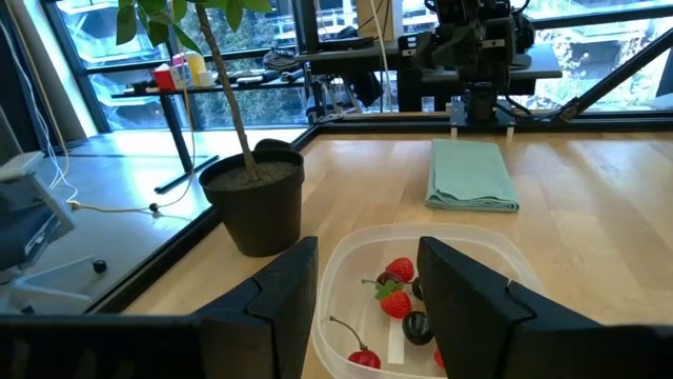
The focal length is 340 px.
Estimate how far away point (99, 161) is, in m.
3.357
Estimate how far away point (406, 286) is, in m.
0.316
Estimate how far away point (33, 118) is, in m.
2.976
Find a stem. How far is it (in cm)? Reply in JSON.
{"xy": [250, 166], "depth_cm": 38.7}
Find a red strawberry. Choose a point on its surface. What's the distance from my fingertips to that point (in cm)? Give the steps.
Where the fingertips would meet: pixel (371, 253), depth ≈ 11.0 cm
Red strawberry: pixel (395, 303), depth ≈ 28.7 cm
Forward = object depth - fingertip depth = 28.7 - 11.0 = 17.7 cm
Right of the fingertips ≈ 3.8 cm
Down from the fingertips ≈ 7.4 cm
Total distance = √(forward² + right² + down²) = √(17.7² + 3.8² + 7.4²) = 19.6 cm
